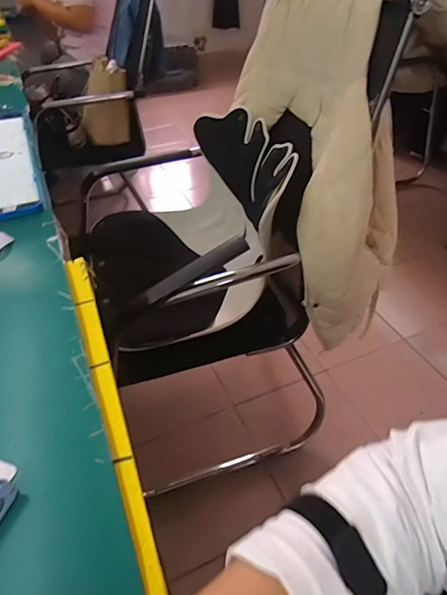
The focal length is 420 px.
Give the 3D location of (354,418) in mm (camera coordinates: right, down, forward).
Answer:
(359, 329, 1226)

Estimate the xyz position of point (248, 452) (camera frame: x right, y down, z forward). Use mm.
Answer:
(62, 402, 1161)

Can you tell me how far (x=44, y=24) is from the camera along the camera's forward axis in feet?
6.616

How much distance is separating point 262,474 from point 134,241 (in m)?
0.660

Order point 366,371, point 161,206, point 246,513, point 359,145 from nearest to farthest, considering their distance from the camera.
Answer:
point 359,145
point 246,513
point 366,371
point 161,206

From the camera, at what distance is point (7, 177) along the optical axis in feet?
2.069

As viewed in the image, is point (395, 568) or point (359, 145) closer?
point (395, 568)

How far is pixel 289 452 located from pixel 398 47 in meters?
0.919

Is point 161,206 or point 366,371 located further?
point 161,206

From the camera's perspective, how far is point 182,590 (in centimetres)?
91.0

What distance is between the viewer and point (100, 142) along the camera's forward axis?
1504 millimetres

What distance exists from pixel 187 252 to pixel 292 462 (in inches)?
23.09

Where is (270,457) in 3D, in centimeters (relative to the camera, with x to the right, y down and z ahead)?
(11.6, 39.7, 111.5)

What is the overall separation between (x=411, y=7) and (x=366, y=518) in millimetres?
584

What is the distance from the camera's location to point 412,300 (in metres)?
1.672

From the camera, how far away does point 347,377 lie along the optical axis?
1.313 meters

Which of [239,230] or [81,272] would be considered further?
[239,230]

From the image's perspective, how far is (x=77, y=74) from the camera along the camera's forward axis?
6.243ft

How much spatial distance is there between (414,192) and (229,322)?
1.799m

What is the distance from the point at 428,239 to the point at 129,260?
1346 millimetres

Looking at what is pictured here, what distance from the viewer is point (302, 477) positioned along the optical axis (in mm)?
1084

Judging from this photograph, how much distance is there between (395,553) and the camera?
0.264 metres

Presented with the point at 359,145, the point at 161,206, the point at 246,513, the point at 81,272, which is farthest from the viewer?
the point at 161,206
